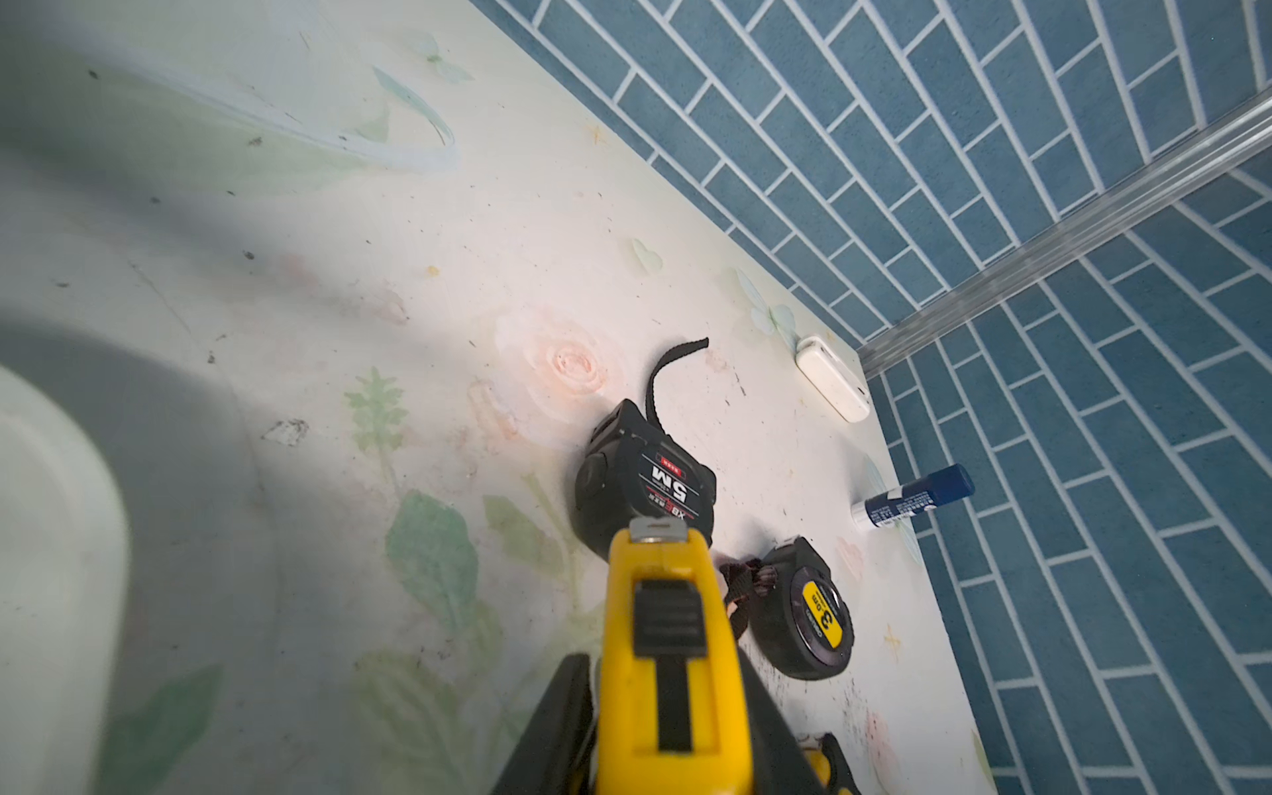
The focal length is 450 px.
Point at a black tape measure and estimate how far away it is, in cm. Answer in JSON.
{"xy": [801, 625], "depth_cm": 24.0}
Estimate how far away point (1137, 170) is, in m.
0.48
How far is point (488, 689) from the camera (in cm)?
16.4
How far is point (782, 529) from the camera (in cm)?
33.4
